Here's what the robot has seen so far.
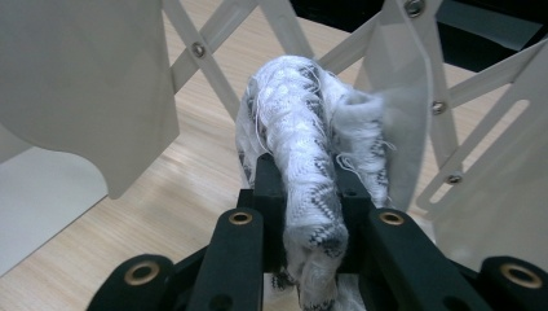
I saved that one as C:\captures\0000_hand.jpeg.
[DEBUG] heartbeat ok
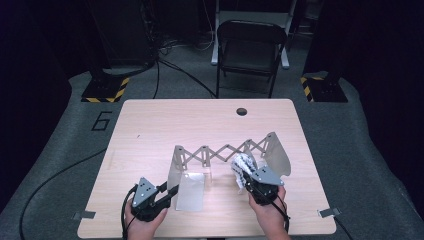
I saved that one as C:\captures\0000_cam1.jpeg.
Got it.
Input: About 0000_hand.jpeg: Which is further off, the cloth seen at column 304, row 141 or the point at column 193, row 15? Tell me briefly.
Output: the point at column 193, row 15
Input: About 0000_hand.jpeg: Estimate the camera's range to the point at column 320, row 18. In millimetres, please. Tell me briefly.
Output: Roughly 2072 millimetres from the viewpoint.
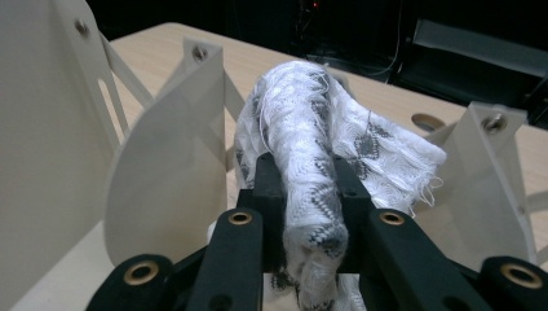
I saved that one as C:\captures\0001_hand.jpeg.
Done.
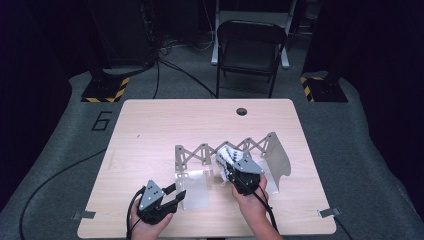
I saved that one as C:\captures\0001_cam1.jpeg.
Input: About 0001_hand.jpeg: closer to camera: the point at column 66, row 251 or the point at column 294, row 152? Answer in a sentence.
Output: The closer one is the point at column 294, row 152.
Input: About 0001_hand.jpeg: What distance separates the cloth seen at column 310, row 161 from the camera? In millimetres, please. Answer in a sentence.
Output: It's 76 millimetres away.
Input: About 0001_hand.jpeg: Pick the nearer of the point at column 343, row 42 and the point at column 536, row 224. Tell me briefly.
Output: the point at column 536, row 224
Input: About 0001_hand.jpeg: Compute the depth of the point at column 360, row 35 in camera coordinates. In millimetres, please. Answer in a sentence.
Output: Its depth is about 1915 millimetres.
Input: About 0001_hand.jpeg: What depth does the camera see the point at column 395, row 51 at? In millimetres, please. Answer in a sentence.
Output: Its depth is about 2050 millimetres.
